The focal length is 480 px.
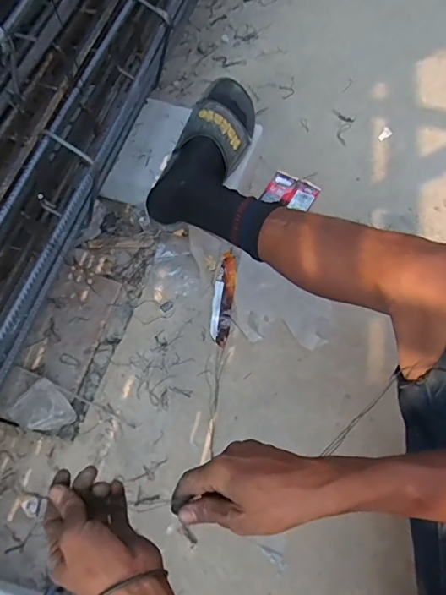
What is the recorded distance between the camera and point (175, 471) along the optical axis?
2.198 ft

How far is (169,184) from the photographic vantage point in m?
0.717

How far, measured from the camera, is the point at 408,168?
35.67 inches

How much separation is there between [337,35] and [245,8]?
23.6 centimetres

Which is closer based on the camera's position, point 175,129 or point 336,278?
point 336,278

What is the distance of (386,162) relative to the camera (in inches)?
35.34

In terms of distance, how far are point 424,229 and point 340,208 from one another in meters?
0.151

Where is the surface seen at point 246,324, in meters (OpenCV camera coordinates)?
(0.037, 0.043, 0.760)

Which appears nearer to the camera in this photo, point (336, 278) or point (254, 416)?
point (336, 278)

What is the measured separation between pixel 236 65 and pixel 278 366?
0.690m

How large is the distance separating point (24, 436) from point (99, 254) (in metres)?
0.322

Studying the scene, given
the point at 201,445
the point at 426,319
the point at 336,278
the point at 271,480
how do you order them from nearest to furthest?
the point at 271,480, the point at 426,319, the point at 336,278, the point at 201,445

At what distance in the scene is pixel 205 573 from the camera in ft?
2.003

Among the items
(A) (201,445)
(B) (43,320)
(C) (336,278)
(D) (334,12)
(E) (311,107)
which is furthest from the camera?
(D) (334,12)

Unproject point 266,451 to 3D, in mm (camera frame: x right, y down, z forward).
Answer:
(38, 134, 412)

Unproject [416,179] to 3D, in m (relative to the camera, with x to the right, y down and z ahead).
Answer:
(0.364, -0.221, 0.892)

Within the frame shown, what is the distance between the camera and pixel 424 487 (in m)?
0.358

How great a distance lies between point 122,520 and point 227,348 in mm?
341

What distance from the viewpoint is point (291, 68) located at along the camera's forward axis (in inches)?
40.92

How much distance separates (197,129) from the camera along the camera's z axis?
0.742 meters

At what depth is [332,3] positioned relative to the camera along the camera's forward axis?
1.123 metres

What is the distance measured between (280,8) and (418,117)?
17.86 inches

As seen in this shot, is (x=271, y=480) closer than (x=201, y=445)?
Yes
